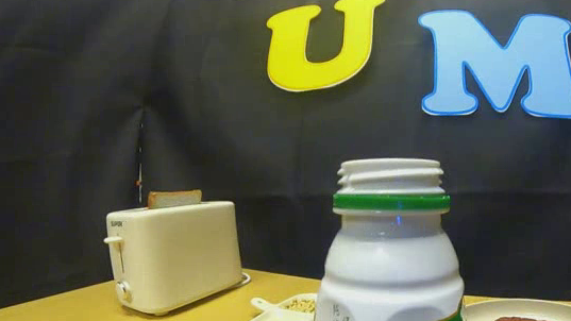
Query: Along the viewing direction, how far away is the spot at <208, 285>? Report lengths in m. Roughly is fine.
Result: about 0.52 m
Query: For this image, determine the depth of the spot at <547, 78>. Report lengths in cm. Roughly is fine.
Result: about 49 cm
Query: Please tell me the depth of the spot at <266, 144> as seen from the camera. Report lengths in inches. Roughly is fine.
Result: about 32 in
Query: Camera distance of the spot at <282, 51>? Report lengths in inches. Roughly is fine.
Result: about 32 in
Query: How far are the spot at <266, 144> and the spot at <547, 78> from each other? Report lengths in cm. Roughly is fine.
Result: about 60 cm
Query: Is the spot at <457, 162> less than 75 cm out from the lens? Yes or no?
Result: yes
